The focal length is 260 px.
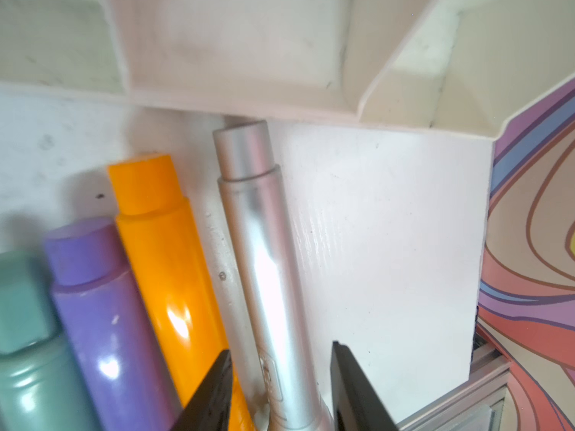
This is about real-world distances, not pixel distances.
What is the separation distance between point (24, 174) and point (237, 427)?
15.6 cm

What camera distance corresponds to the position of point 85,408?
118mm

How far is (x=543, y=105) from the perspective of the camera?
212 millimetres

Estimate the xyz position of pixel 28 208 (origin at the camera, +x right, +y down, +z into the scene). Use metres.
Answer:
(-0.111, -0.003, 0.107)

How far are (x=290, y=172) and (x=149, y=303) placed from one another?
0.292ft

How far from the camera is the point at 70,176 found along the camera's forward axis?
0.109 metres

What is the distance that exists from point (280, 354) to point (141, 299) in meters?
0.075

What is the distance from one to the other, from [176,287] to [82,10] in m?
0.097

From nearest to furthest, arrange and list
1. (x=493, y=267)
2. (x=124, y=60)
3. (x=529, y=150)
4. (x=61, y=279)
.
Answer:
(x=124, y=60) → (x=61, y=279) → (x=529, y=150) → (x=493, y=267)

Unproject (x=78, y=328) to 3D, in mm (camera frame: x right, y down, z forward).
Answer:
(-83, 42, 99)

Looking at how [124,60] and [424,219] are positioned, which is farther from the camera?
[424,219]

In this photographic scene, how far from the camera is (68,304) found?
96 mm

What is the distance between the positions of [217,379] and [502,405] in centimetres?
46.7

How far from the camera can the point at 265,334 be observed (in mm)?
134

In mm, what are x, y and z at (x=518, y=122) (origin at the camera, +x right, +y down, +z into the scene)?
(203, -76, 230)

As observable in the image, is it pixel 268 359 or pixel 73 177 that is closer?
pixel 73 177

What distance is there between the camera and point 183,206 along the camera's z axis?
0.105 m

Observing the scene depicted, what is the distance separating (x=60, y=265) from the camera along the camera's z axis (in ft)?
0.305

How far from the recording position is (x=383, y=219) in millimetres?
175

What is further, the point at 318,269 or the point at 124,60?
the point at 318,269

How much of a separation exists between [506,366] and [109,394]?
0.422 m

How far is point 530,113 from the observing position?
0.221 m

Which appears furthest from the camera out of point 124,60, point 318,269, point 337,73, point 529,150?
point 529,150
